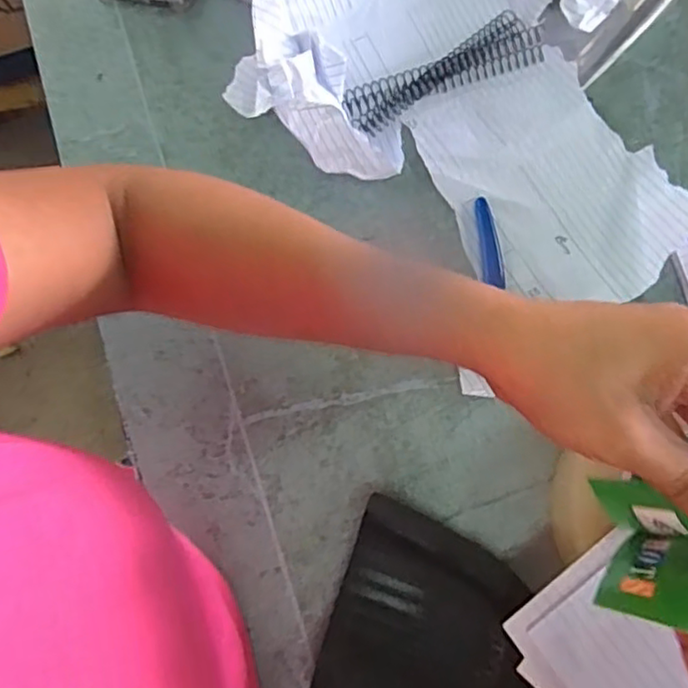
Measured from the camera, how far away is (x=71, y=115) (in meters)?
0.488

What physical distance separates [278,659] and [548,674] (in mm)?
144

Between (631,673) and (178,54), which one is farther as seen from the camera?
(178,54)

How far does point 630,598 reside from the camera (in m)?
0.243

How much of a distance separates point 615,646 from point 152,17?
1.701ft

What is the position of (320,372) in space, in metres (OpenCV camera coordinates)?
(-0.011, 0.016, 0.400)

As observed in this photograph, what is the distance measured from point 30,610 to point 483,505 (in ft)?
0.763

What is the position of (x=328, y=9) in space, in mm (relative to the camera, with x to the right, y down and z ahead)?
(-8, -242, 453)

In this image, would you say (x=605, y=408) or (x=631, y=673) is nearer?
(x=605, y=408)

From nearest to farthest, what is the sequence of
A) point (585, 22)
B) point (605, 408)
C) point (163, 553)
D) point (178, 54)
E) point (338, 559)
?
1. point (605, 408)
2. point (163, 553)
3. point (338, 559)
4. point (585, 22)
5. point (178, 54)

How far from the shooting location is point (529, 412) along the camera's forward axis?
8.77 inches

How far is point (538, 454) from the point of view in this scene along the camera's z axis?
371mm

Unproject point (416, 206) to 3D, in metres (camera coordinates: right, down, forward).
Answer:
(0.053, -0.096, 0.435)

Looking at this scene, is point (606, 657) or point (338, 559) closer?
point (606, 657)

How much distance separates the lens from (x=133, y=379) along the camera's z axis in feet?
1.365

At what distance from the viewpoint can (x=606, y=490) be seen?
29.1cm

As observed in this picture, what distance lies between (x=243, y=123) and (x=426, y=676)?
363 millimetres

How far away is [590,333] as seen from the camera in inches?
8.39

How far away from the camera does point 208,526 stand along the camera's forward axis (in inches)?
15.24

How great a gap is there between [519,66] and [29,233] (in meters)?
0.347

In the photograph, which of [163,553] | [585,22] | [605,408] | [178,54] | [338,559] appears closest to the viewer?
[605,408]

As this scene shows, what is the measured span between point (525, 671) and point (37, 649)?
0.205 m

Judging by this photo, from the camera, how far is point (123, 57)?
49.6cm
